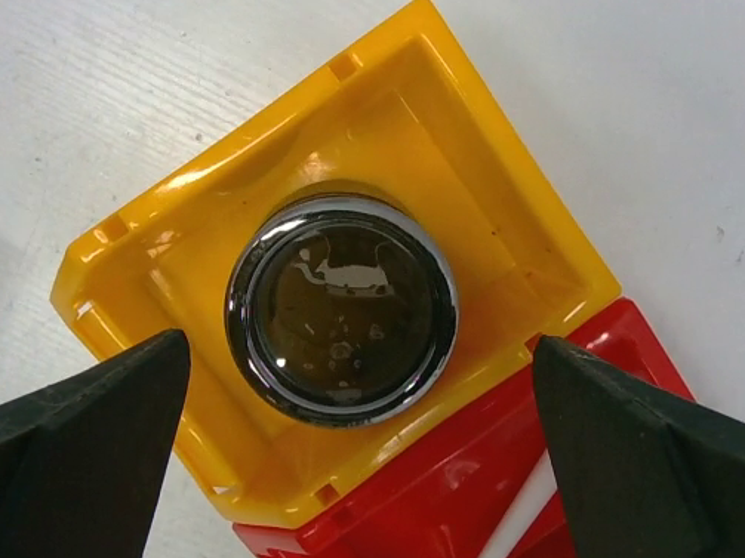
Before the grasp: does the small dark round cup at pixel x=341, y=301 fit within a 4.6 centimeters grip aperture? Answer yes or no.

No.

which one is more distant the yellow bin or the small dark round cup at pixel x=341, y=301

The yellow bin.

